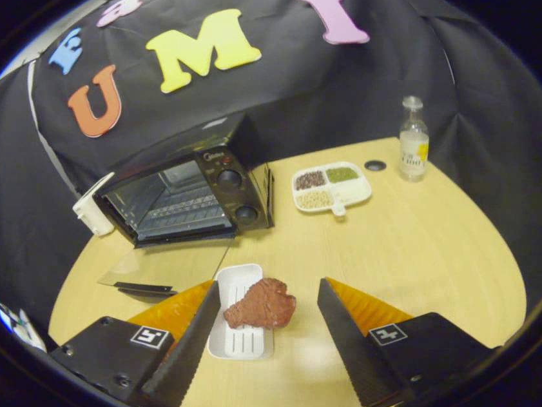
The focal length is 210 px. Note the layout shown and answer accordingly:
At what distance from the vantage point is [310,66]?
496 millimetres

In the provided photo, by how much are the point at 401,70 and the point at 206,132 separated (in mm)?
695

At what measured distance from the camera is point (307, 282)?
0.902 ft

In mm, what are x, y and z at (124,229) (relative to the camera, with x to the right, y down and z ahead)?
(-332, 68, 383)

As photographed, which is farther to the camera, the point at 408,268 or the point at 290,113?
the point at 290,113

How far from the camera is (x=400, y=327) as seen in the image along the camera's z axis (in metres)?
0.06

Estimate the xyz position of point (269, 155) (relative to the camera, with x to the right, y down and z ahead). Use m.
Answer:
(-0.004, -0.186, 0.692)

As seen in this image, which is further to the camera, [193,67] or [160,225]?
[193,67]

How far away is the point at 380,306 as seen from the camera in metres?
0.09

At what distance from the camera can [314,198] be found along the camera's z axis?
41.1 cm

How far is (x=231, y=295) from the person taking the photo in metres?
0.26

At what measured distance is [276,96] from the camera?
1.855 ft

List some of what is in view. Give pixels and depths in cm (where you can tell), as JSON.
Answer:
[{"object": "table", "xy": [418, 250], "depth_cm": 25.3}, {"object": "clear glass door", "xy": [160, 269]}, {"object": "clear bottle", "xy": [414, 139]}, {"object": "toaster oven", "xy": [193, 189], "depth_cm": 53.1}, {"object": "food", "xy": [263, 303], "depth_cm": 18.1}, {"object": "smooth white plastic tray", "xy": [242, 342], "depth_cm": 20.2}]

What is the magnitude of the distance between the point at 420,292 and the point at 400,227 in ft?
0.46

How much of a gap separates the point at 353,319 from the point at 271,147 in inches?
25.79

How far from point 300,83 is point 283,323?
67.3 centimetres

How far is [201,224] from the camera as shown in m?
0.41

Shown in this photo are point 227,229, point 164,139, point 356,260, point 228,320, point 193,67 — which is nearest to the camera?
point 228,320
